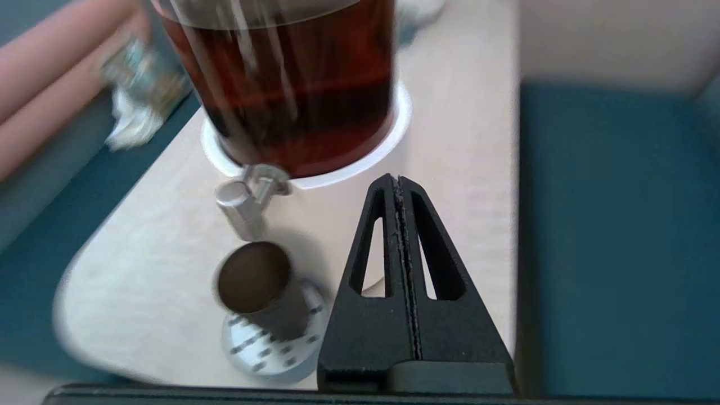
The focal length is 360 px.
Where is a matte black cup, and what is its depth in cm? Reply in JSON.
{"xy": [259, 284], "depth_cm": 34.1}
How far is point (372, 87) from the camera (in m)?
0.267
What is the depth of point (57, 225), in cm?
108.1
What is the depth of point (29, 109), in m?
0.992
